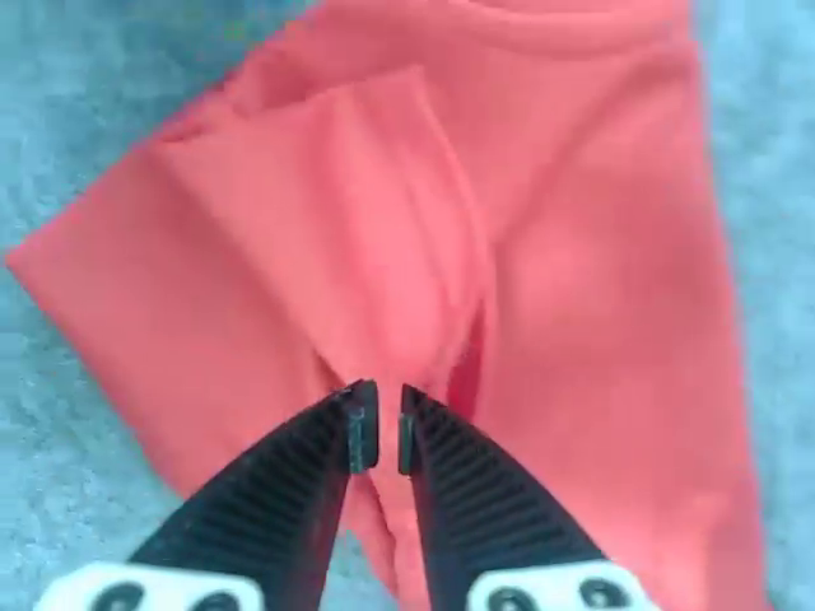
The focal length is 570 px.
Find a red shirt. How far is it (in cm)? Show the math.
Position in the image: (574, 317)
Edges: (40, 305), (732, 305)
Apparent span = 732 - 40 = 692 px
Real span ≈ 20.9 cm
Distance from the camera = focal length * real span / apparent span = 570 * 20.9 / 692 = 17.2 cm
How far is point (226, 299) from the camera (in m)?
0.163
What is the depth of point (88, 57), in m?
0.147
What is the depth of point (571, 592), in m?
0.073
